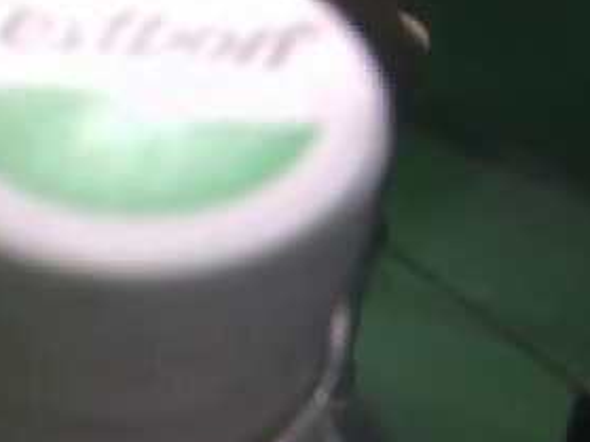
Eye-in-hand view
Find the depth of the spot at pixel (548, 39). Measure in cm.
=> The spot at pixel (548, 39) sits about 35.9 centimetres away.
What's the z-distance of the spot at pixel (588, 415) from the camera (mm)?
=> Its depth is about 118 millimetres.
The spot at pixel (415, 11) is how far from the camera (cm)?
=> It's 37.7 centimetres away.
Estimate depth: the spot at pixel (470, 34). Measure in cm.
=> The depth is 37.3 centimetres.
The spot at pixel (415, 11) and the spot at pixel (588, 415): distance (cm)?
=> The distance is about 27.6 centimetres.
